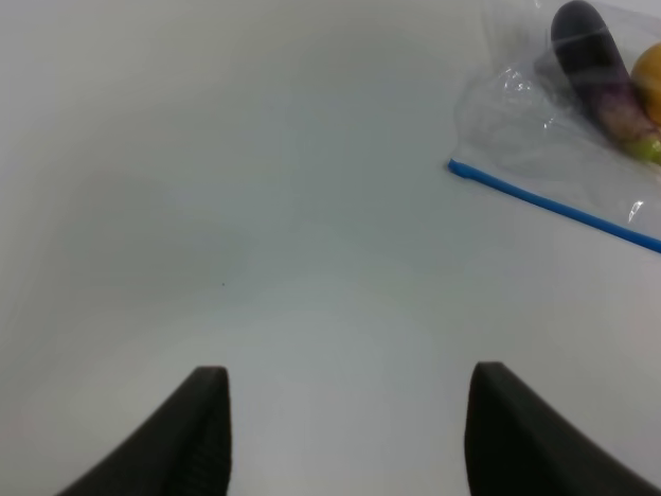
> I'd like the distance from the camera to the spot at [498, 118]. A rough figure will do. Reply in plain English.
The depth of the spot at [498, 118] is 0.52 metres.
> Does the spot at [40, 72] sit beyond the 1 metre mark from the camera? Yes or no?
no
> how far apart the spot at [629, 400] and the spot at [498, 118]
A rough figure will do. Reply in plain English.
The distance of the spot at [629, 400] from the spot at [498, 118] is about 0.24 metres.
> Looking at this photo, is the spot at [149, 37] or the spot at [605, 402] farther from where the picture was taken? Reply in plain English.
From the camera's viewpoint, the farther of the spot at [149, 37] and the spot at [605, 402] is the spot at [149, 37].
